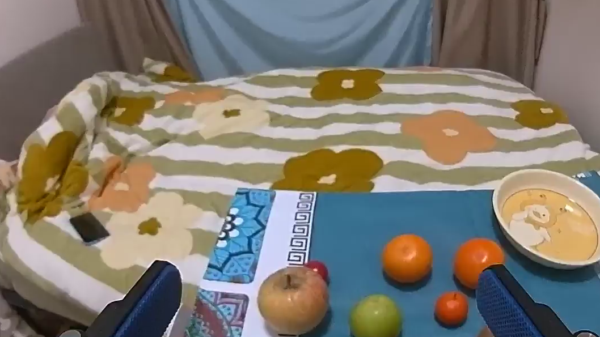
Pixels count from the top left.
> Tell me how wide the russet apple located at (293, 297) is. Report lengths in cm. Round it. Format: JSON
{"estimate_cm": 7}
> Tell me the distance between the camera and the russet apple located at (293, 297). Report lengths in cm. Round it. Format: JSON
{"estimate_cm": 32}
